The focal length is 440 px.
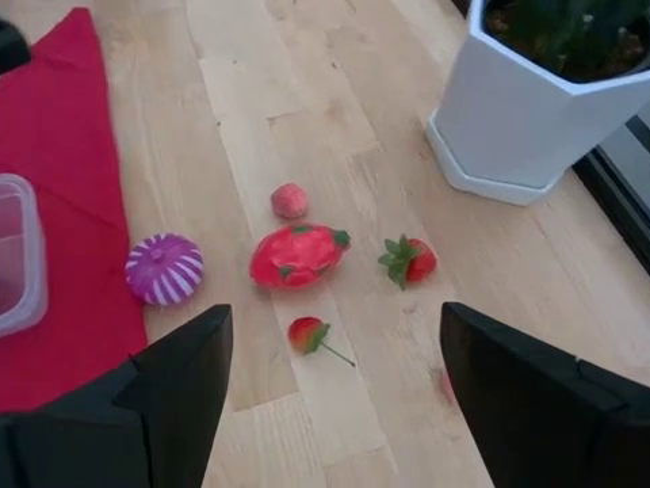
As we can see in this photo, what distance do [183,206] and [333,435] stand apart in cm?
21.8

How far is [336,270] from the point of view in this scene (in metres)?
0.354

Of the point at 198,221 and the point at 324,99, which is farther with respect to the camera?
the point at 324,99

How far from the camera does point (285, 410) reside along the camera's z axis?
0.993 ft

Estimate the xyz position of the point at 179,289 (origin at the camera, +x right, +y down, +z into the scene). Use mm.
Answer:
(-105, 33, 307)

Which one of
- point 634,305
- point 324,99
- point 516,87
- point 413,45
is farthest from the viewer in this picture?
point 413,45

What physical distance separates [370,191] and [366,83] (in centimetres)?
13.2

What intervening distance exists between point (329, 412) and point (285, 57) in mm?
352

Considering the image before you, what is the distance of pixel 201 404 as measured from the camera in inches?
3.09

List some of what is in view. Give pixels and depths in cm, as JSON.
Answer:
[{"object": "pink ball", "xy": [290, 201], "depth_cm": 35.6}, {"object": "strawberry", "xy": [408, 258], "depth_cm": 33.4}]

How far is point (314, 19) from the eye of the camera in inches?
19.33

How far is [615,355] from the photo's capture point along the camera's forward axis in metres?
0.341

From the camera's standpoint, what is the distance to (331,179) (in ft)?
1.292

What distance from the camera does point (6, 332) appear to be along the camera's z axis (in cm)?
27.7

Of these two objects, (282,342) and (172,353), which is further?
(282,342)

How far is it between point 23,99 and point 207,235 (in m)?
0.242

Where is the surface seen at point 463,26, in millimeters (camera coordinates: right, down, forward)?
(154, -244, 502)

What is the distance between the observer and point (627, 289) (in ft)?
1.204
